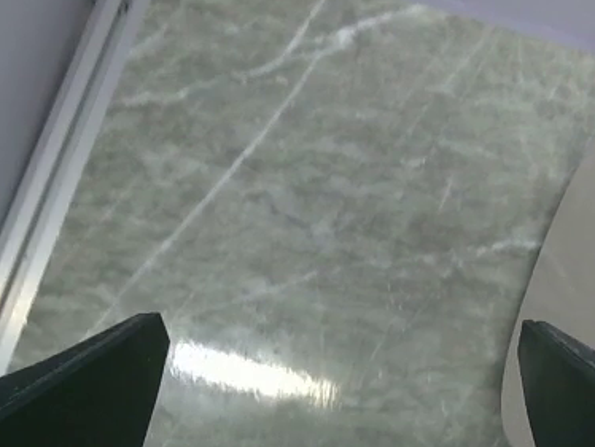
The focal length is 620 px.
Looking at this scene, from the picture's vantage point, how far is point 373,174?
411 millimetres

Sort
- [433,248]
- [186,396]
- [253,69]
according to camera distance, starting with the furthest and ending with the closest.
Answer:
[253,69]
[433,248]
[186,396]

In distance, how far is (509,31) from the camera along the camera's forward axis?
1.460 feet

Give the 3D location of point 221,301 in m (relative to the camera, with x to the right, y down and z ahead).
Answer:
(-0.045, 0.048, 0.385)

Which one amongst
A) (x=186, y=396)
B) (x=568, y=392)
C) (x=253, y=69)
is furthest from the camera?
(x=253, y=69)

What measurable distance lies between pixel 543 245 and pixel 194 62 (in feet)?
0.851

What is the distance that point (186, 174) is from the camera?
40.8 centimetres

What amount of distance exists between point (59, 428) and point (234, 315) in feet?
0.923

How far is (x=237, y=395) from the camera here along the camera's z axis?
1.210ft

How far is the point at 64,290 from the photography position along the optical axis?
386mm

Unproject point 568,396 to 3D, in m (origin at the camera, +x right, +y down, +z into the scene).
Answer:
(0.050, 0.032, 0.108)

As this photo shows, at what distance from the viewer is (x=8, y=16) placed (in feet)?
1.280

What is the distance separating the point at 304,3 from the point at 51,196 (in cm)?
21.4

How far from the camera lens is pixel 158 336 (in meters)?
0.149

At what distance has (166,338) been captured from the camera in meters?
0.156

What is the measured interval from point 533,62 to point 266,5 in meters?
0.194

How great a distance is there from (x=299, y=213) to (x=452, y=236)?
0.100 metres

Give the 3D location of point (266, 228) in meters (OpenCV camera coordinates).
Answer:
(-0.019, 0.003, 0.399)

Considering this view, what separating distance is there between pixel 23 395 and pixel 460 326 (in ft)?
1.058

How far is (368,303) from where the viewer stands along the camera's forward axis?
1.266 ft

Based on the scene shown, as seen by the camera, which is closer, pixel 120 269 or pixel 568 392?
pixel 568 392

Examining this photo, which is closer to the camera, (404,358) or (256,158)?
(404,358)
